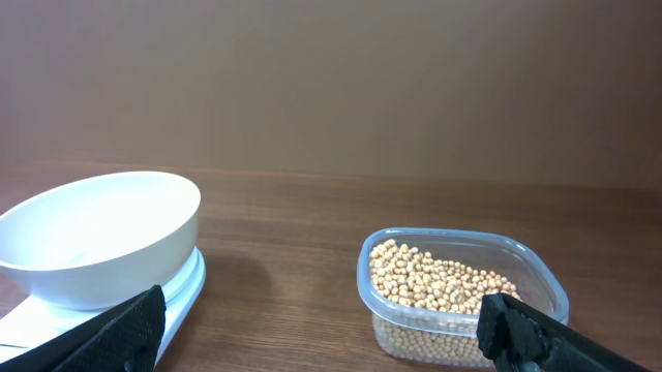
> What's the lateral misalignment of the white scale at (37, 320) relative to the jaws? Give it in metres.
0.251 m left.
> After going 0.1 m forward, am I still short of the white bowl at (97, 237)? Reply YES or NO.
YES.
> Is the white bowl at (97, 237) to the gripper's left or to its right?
Left.
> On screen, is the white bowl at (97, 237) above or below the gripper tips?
Above.
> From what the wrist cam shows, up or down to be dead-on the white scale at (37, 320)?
Down.
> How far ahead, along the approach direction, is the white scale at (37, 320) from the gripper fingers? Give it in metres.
Approximately 0.139 m.
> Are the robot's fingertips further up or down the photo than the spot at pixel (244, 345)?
Up.
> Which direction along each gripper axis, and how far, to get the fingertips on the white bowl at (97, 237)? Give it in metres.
0.247 m left; 0.127 m down; 0.227 m forward.
